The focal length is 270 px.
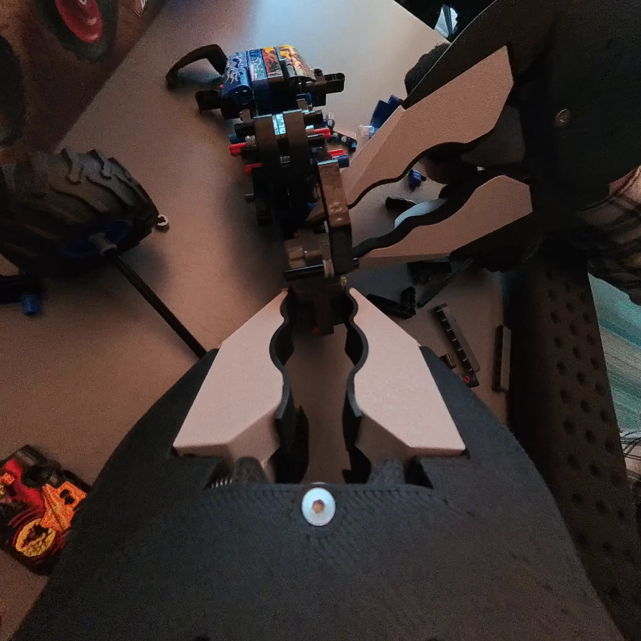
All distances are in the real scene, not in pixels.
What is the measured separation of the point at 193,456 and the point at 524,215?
16.7cm

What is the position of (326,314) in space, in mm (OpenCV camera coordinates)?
(3, -3, 130)

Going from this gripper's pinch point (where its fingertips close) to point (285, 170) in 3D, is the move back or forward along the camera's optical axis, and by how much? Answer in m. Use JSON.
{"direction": "back", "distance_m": 0.029}

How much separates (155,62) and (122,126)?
0.215 feet

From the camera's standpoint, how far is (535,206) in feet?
0.42

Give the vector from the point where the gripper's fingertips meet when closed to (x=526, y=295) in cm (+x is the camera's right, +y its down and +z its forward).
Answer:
(17.2, -0.5, 7.3)

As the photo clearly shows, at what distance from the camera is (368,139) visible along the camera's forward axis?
0.24m

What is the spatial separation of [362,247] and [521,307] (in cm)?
16.5

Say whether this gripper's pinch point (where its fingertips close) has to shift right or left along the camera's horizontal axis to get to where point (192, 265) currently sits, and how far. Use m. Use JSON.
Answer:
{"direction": "left", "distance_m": 0.072}

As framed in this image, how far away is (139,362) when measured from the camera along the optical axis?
0.13 metres

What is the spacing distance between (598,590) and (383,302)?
200mm

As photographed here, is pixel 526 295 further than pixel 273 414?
Yes

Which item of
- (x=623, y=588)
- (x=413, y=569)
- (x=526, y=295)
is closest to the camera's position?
(x=413, y=569)

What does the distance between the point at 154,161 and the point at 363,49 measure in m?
0.28

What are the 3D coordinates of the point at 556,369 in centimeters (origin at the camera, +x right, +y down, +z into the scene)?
(17.3, 3.6, 19.8)

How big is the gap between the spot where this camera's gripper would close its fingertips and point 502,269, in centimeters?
16.6

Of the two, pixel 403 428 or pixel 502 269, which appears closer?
pixel 403 428

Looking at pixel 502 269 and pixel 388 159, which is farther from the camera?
pixel 502 269

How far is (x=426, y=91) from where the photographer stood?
10.8 centimetres

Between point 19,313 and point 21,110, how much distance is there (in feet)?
0.30

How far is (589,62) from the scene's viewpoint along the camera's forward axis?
3.96 inches

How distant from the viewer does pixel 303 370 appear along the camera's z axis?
6.07 inches

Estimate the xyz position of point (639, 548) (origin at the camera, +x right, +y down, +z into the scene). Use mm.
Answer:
(206, 147, 173)

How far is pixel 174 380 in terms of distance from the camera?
5.11 inches

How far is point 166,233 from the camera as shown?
15.1 centimetres

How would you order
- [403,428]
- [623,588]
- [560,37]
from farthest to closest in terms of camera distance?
[623,588] → [560,37] → [403,428]

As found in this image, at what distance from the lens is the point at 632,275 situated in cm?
24.7
